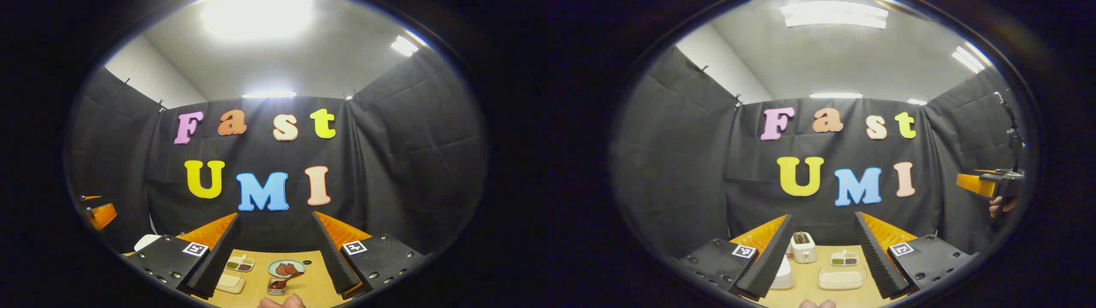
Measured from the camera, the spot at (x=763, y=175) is 100.8 centimeters away.
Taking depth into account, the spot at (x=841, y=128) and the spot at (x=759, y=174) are 79.8 centimeters apart.
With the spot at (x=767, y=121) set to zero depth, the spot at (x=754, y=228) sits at -23.8 centimeters.
